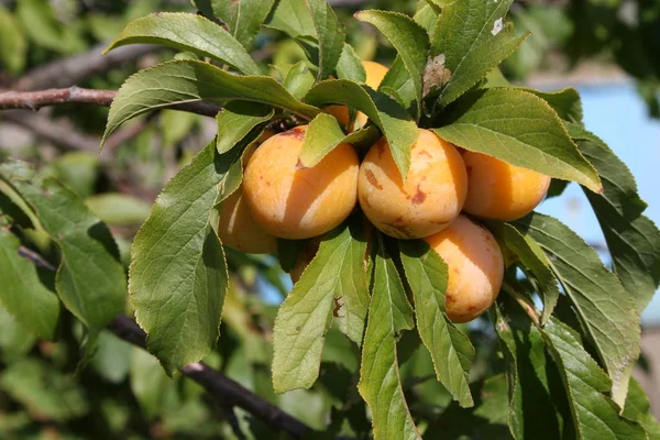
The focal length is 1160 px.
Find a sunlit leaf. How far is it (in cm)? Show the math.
Pixel: (184, 262)
Edge pixels: (166, 370), (212, 141)
Span in pixels = sqrt((212 - 166)**2 + (370 - 141)**2) = 234 px
True span ~ 7.8 cm
Depth = focal length * true span / span in pixels = 1160 * 7.8 / 234 = 38.7 cm
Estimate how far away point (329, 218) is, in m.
0.377
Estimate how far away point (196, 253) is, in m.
0.385
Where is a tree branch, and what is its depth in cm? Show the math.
Pixel: (201, 372)
Edge pixels: (19, 253), (300, 436)
Span in pixels = sqrt((300 - 19)**2 + (436 - 253)**2) = 335 px
True span ~ 14.3 cm
Depth = focal length * true span / span in pixels = 1160 * 14.3 / 335 = 49.5 cm
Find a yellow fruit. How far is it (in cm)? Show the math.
Pixel: (299, 187)
Edge pixels: (243, 184), (355, 190)
Span in pixels = sqrt((355 - 243)**2 + (190 - 184)**2) = 112 px
True span ~ 3.6 cm
Depth = focal length * true span / span in pixels = 1160 * 3.6 / 112 = 37.3 cm
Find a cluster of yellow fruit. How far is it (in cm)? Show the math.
Pixel: (387, 201)
Edge pixels: (242, 185), (529, 211)
Span in pixels = sqrt((529 - 242)**2 + (211 - 185)**2) = 288 px
True span ~ 9.4 cm
Depth = focal length * true span / span in pixels = 1160 * 9.4 / 288 = 37.9 cm
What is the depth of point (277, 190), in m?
0.369
